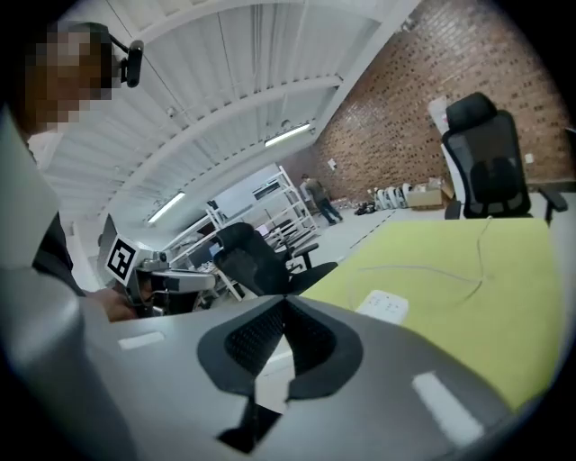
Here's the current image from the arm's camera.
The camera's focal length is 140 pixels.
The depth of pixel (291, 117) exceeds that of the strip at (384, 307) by 253 centimetres.
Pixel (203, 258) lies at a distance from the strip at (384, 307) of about 327 centimetres.
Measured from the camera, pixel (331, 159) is 364 centimetres away.
